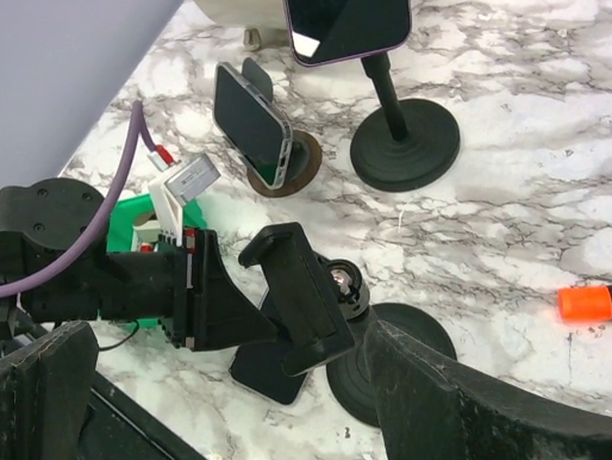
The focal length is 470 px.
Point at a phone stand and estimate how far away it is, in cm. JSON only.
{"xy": [404, 147], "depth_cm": 48.1}
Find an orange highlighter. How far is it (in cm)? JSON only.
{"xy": [600, 302], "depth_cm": 35.6}
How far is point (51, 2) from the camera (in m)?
0.697
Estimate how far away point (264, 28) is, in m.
0.658
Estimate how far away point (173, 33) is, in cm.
78.1
